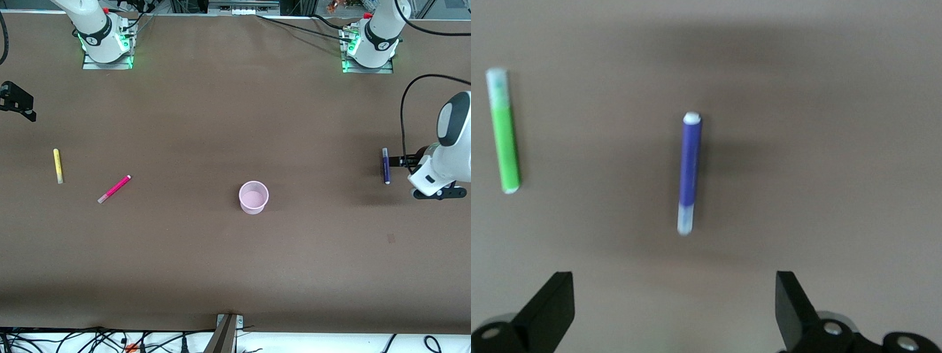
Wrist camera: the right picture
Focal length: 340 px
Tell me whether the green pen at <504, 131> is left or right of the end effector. left
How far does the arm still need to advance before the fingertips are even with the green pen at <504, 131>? 17.4 centimetres
